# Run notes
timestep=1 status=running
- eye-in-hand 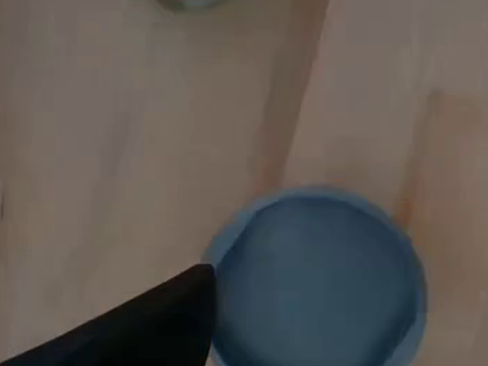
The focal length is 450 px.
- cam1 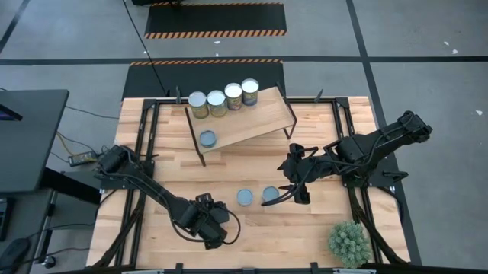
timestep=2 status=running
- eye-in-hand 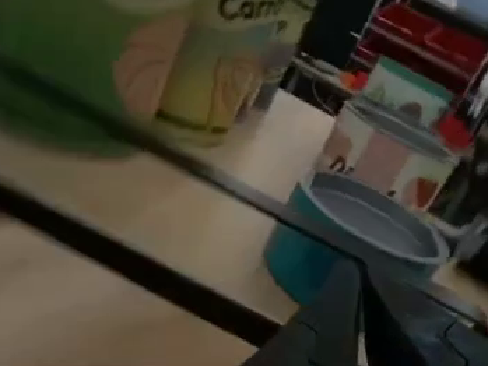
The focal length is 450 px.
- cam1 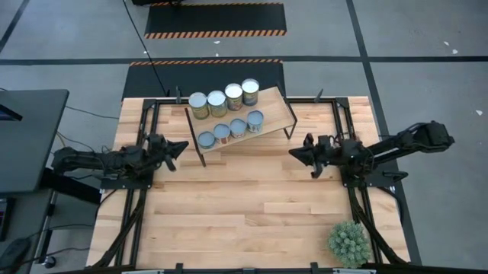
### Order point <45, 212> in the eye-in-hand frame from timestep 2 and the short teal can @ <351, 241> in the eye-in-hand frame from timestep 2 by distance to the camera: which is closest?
the short teal can @ <351, 241> in the eye-in-hand frame from timestep 2

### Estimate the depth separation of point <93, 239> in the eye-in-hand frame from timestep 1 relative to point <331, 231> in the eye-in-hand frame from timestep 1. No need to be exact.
7cm

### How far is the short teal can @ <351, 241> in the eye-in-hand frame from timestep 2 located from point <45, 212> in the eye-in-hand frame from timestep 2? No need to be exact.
10cm

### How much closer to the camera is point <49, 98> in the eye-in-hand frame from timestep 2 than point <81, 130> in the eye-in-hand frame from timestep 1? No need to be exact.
5cm

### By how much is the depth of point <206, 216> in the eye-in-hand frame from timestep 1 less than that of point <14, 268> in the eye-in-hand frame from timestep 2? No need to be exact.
15cm

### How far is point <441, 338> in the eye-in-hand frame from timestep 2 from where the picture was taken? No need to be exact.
6cm

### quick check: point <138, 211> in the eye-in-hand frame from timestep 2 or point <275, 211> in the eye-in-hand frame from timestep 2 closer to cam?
point <275, 211> in the eye-in-hand frame from timestep 2

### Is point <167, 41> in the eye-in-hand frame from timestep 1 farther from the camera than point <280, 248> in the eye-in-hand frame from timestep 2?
yes

